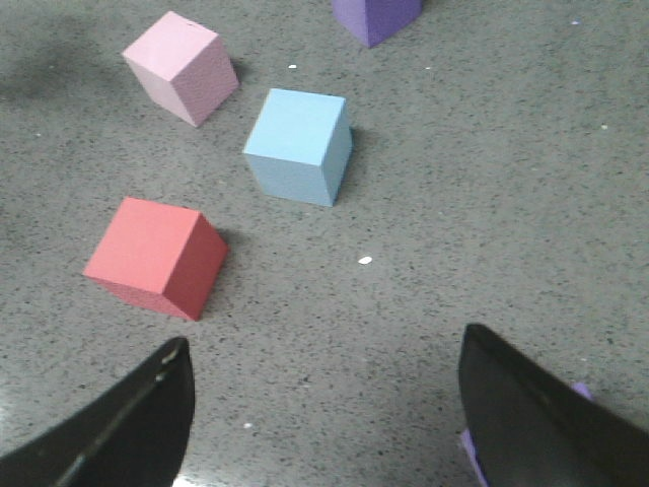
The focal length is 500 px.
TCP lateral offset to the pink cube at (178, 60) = 0.12m left
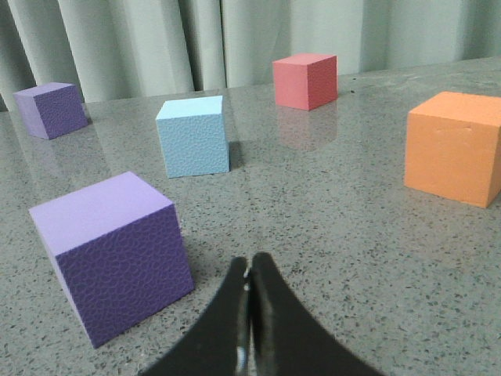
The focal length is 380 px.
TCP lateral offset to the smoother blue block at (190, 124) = 0.06m left
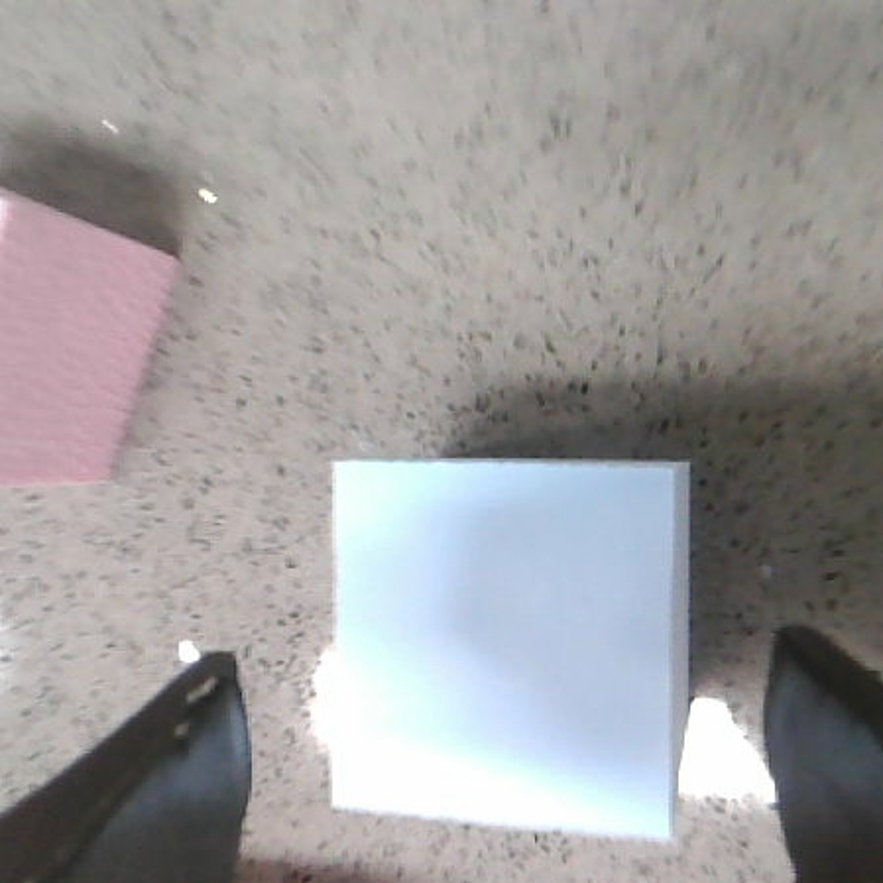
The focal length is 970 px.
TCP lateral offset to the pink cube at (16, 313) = 0.10m left
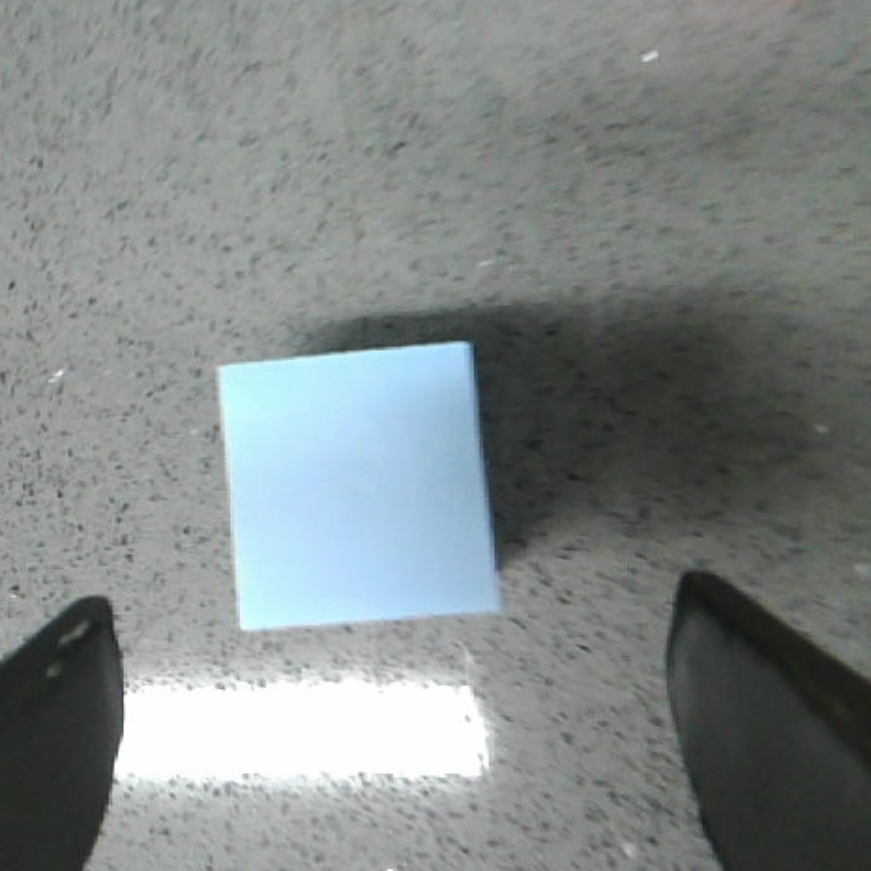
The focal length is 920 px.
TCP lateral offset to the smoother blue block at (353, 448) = 0.01m left
